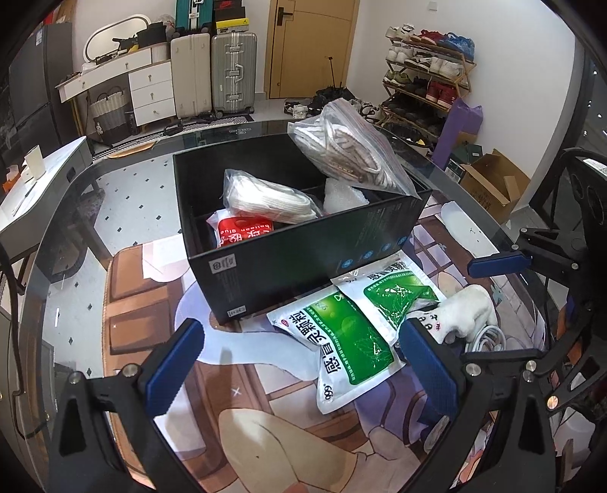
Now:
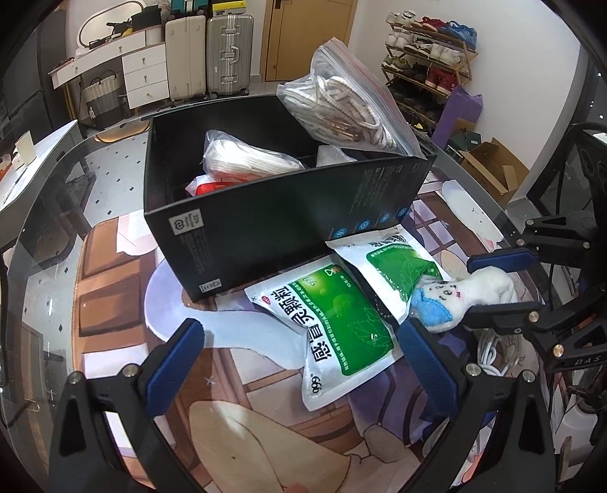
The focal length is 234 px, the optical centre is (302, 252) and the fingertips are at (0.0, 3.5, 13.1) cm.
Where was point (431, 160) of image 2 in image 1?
[427, 196]
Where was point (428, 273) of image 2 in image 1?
[423, 297]
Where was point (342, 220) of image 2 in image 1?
[348, 253]
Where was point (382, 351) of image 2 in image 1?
[384, 364]
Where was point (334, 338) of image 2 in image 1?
[343, 354]
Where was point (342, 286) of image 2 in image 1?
[349, 309]
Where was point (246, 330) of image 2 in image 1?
[267, 348]
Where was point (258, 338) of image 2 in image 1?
[277, 355]
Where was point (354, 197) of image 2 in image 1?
[358, 235]
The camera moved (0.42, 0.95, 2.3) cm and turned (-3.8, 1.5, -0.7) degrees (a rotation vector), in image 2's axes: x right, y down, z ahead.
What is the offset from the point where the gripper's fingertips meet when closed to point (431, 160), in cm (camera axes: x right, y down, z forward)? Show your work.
Match in image 1: (427, 196)
Lens distortion: too large to triangulate
Estimated depth ~ 13.5 cm
Right of the camera ~ 8.9 cm
Down from the camera ~ -6.3 cm
From the fingertips = (right, down, depth) - fingertips = (8.9, -6.3, 13.5) - (0.0, 3.5, 13.1) = (8.9, -9.8, 0.4) cm
Would closing now pinch that exact spot? no
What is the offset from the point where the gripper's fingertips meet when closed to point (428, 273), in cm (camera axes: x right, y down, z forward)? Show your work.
Match in image 1: (423, 297)
Lens distortion: too large to triangulate
Estimated depth ~ 13.9 cm
Right of the camera ~ 8.4 cm
Down from the camera ~ 1.4 cm
From the fingertips = (right, down, depth) - fingertips = (8.4, 1.4, 13.9) - (0.0, 3.5, 13.1) = (8.4, -2.1, 0.8) cm
Would closing now pinch that exact spot? no
